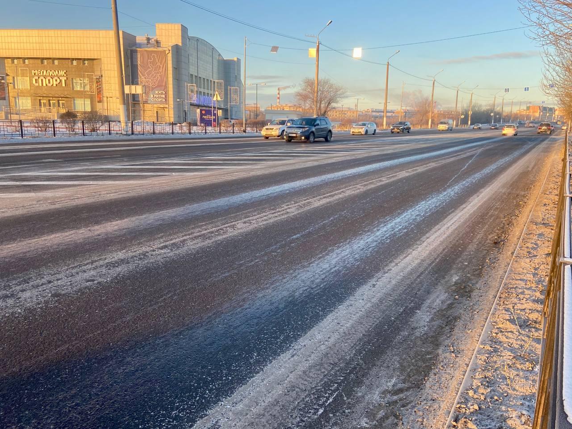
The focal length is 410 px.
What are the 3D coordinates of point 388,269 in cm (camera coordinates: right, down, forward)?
(110, 58, 443)

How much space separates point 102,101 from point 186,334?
272 feet

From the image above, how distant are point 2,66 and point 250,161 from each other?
3379 inches

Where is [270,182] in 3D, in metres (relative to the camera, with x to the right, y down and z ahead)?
(-0.36, -0.76, 9.94)

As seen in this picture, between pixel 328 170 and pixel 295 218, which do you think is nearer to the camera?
pixel 295 218

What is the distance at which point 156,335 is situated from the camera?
296 cm

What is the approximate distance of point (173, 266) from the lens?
4.31 metres

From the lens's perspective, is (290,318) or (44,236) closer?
(290,318)

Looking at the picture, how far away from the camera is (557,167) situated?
15403 millimetres

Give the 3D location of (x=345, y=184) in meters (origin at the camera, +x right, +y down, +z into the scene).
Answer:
(1.42, -0.70, 9.81)

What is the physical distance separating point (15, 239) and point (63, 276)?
166 centimetres

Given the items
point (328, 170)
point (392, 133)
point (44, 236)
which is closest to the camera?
point (44, 236)

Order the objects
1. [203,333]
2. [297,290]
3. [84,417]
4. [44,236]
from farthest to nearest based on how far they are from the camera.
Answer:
1. [44,236]
2. [297,290]
3. [203,333]
4. [84,417]

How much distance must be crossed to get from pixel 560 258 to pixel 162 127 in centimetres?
4467

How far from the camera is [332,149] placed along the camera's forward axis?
21314 mm

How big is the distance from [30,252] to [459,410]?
4.45 m

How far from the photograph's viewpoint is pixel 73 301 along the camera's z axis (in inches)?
135

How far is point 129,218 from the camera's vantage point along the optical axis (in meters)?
6.24

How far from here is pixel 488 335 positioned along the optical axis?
10.00ft

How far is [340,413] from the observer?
7.30 ft

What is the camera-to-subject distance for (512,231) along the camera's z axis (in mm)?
6150

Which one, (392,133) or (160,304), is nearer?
(160,304)

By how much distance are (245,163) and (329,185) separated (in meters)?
5.05
